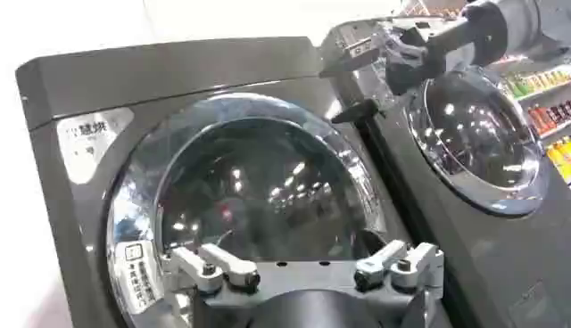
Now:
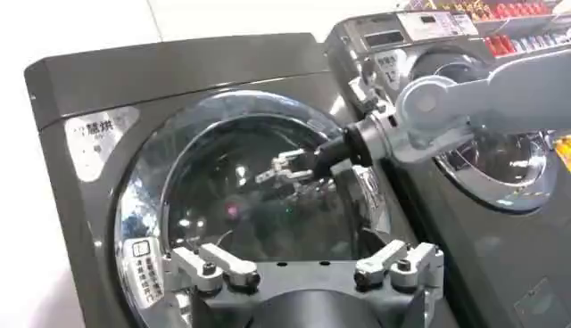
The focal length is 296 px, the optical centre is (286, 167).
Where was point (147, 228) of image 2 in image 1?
[140, 232]
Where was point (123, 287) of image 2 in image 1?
[115, 292]
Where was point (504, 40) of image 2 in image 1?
hidden
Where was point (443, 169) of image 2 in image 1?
[438, 172]
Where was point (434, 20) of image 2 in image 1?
[428, 26]
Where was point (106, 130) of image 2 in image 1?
[99, 131]
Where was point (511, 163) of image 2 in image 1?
[505, 167]
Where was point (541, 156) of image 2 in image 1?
[533, 161]
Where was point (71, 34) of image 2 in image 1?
[65, 36]
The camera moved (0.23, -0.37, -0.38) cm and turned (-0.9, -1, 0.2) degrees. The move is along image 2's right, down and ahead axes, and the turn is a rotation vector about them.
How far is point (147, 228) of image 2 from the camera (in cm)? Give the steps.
Same point in image 1: (140, 232)
Lens distortion: small
Corrected for the turn = (140, 232) rotated by (0.9, 1, -0.2) degrees = (147, 227)
Parallax in y = 227 − 228 = -1 px, too small to triangulate
Depth by eye ≈ 49.3 cm
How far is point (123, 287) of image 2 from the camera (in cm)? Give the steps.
Same point in image 1: (115, 292)
Lens distortion: small
Corrected for the turn = (115, 292) rotated by (0.9, 1, -0.2) degrees = (123, 286)
Parallax in y = 286 − 287 = -1 px, too small to triangulate
Depth by eye ≈ 44.9 cm
